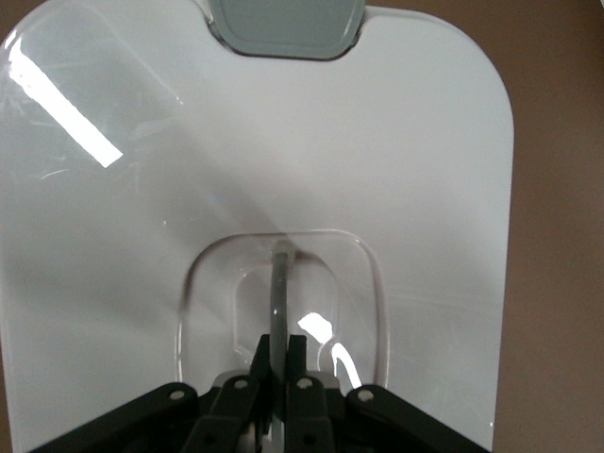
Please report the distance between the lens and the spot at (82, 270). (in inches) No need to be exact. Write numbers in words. six inches
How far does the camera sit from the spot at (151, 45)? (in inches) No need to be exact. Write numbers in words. six inches
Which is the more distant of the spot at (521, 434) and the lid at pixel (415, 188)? the spot at (521, 434)
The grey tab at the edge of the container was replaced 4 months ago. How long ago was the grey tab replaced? 4 months ago
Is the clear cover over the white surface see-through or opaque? see-through
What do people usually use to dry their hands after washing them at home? a towel
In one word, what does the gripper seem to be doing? Grasping
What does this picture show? A black gripper reaches over a clear plastic cover with a grey tab, on top of something white against a brown surface.
